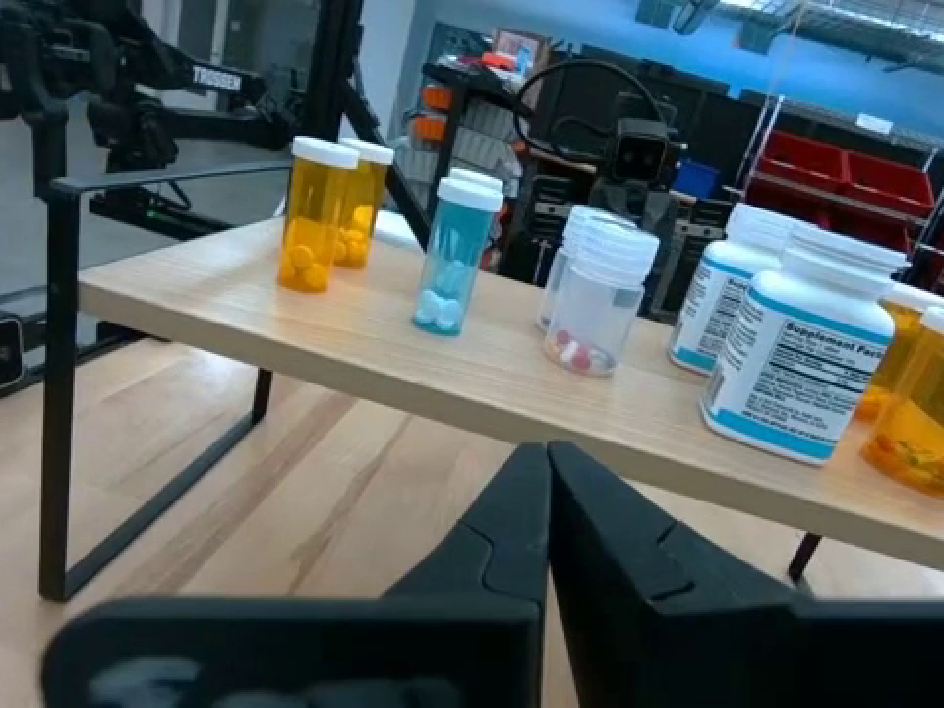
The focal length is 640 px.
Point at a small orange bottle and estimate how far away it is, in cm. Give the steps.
Pixel: (327, 160)
Endpoints: (288, 209), (343, 223)
Span in pixels = √((343 − 288)² + (223 − 209)²) = 57 px
Physical span ≈ 2.3 cm
Depth = focal length × physical span ÷ span in pixels = 640 × 2.3 ÷ 57 = 25.8 cm
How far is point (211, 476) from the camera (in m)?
0.374
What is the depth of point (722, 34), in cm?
356.5
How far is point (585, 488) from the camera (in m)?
0.084
